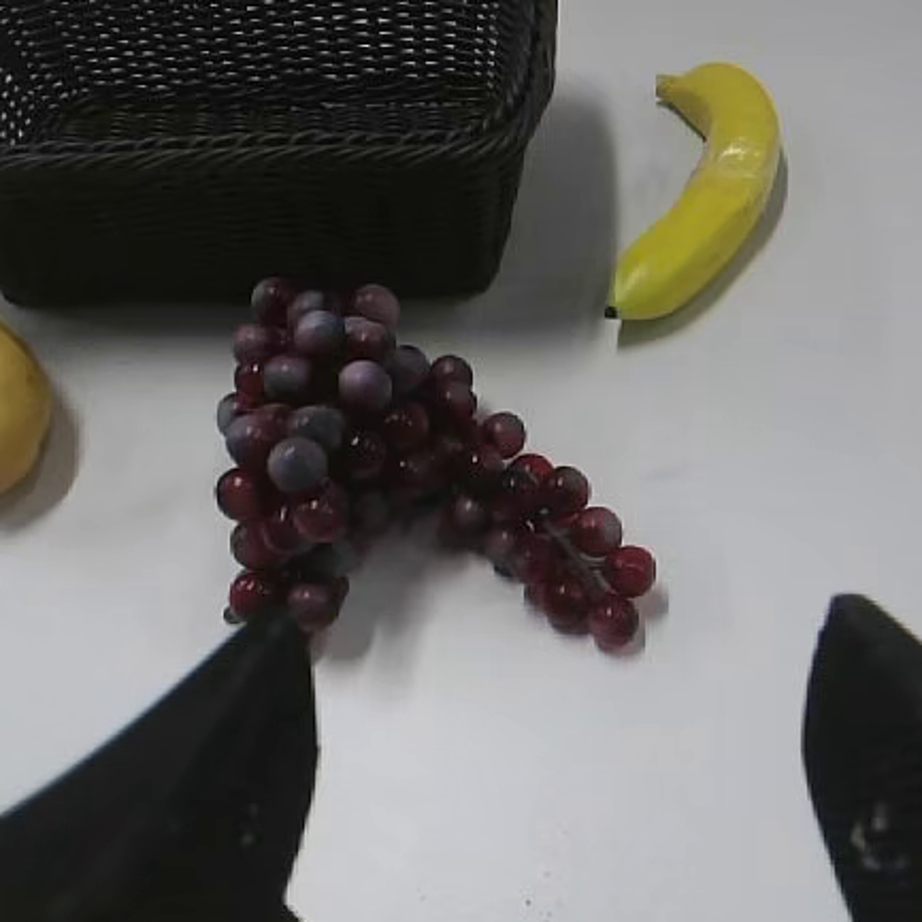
Prompt: On which side of the grape near (299, 463), left or right as the camera sees it, should a brace go so it doesn't tip when the gripper pushes it sideways?
Response: Left

Prompt: Suppose the picture were reflected as in a mirror. Where would the grape near (299, 463) sit relative to the gripper, left or right?
Response: Right

Prompt: Which vertical edge of the frame is the closest one to the black basket near (105, 150), left or right?
Response: Left

